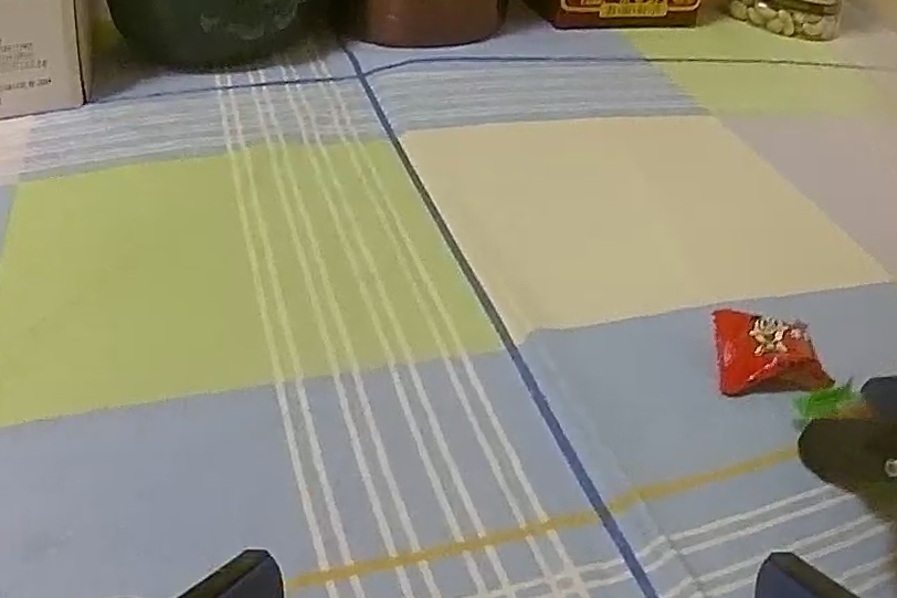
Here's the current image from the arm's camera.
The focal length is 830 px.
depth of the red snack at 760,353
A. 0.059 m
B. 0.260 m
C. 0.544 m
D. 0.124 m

B

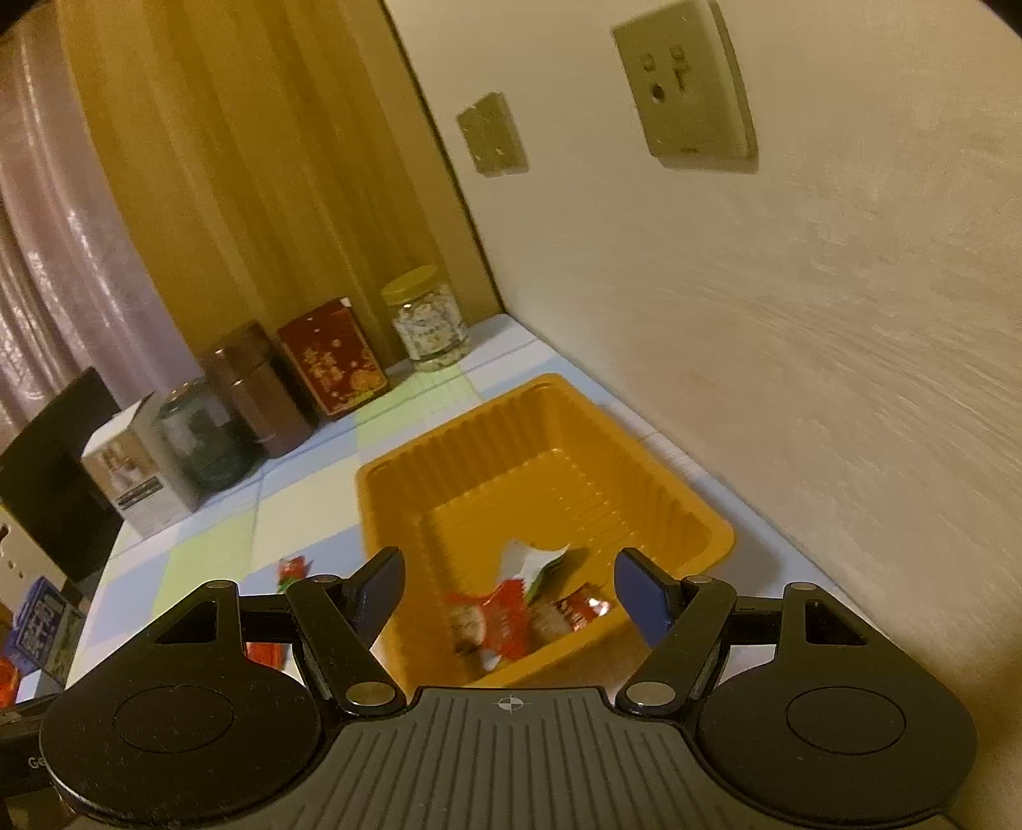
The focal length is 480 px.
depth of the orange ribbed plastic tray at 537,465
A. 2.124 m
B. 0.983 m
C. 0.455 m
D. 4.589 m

C

